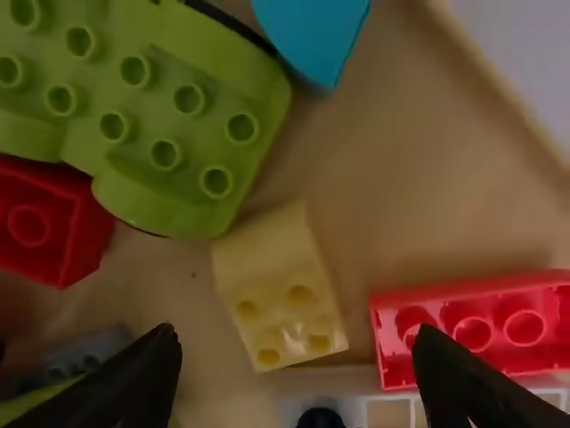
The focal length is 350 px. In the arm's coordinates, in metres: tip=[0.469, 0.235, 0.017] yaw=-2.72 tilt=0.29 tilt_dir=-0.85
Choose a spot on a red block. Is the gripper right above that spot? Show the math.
Red block: at (472, 325)
Where the gripper would land: (298, 316)
Gap right in the image ≈ 0.057 m
Gap up in the image ≈ -0.003 m
Image right, in the arm's axes = (cos(yaw), sin(yaw)) = (cos(-2.72), sin(-2.72)) = (-0.912, -0.409)
Image up, in the arm's axes = (-sin(yaw), cos(yaw)) = (0.409, -0.912)
Move = gap right · image right + gap up · image up = 0.057 · (-0.912, -0.409) + (-0.003) · (0.409, -0.912) = (-0.053, -0.021) m
Goal = tip + move = (0.469, 0.235) + (-0.053, -0.021) = (0.416, 0.214) m
Distance to move = √((-0.053)² + (-0.021)²) = 0.057 m
Lined up (within 0.02 m)? 0.057 ≥ 0.02, so no
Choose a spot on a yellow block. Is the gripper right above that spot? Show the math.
Yellow block: at (280, 290)
Where the gripper would land: (298, 316)
Gap right in the image ≈ -0.005 m
Gap up in the image ≈ 0.009 m
Image right, in the arm's axes = (cos(yaw), sin(yaw)) = (cos(-2.72), sin(-2.72)) = (-0.912, -0.409)
Image up, in the arm's axes = (-sin(yaw), cos(yaw)) = (0.409, -0.912)
Move = gap right · image right + gap up · image up = -0.005 · (-0.912, -0.409) + 0.009 · (0.409, -0.912) = (0.008, -0.006) m
Goal = tip + move = (0.469, 0.235) + (0.008, -0.006) = (0.477, 0.229) m
Distance to move = √(0.008² + (-0.006)²) = 0.010 m
Lined up (within 0.02 m)? 0.010 < 0.02, so yes
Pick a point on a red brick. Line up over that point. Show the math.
Red brick: at (48, 222)
Where the gripper would land: (298, 316)
Gap right in the image ≈ -0.073 m
Gap up in the image ≈ 0.032 m
Image right, in the arm's axes = (cos(yaw), sin(yaw)) = (cos(-2.72), sin(-2.72)) = (-0.912, -0.409)
Image up, in the arm's axes = (-sin(yaw), cos(yaw)) = (0.409, -0.912)
Move = gap right · image right + gap up · image up = -0.073 · (-0.912, -0.409) + 0.032 · (0.409, -0.912) = (0.080, 0.001) m
Goal = tip + move = (0.469, 0.235) + (0.080, 0.001) = (0.549, 0.236) m
Distance to move = √(0.080² + 0.001²) = 0.080 m
Lined up to begin with (within 0.02 m)? 0.080 ≥ 0.02, so no
